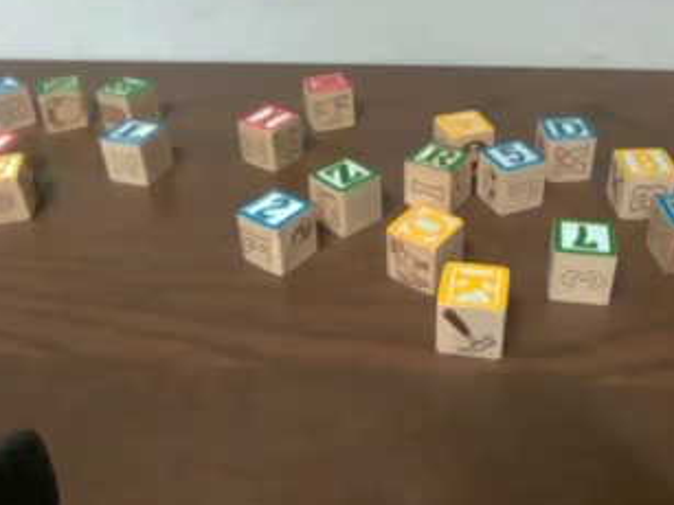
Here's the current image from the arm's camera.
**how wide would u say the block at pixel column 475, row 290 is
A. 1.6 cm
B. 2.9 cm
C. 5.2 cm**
B. 2.9 cm

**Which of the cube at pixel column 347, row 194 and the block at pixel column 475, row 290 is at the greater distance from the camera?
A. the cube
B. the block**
A. the cube

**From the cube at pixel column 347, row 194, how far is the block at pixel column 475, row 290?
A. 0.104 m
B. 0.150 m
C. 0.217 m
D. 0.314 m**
A. 0.104 m

